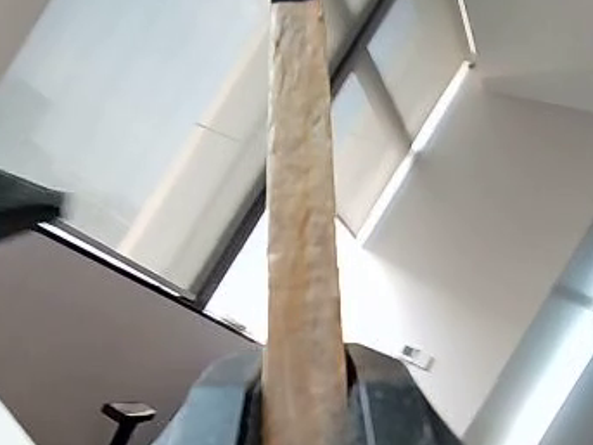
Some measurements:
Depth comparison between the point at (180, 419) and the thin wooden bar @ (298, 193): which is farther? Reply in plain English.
Depth comparison of the point at (180, 419) and the thin wooden bar @ (298, 193): the farther is the thin wooden bar @ (298, 193).
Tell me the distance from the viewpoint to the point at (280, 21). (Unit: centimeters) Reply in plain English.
The range from the camera to the point at (280, 21) is 11.7 cm.
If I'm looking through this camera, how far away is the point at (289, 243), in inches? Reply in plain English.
The range from the camera to the point at (289, 243) is 3.5 in.
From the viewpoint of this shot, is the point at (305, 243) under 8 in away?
Yep.
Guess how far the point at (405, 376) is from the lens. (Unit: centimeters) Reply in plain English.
Along the camera's viewing axis, the point at (405, 376) is 7.4 cm out.
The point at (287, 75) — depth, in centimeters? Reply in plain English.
The z-distance from the camera to the point at (287, 75) is 10.7 cm.
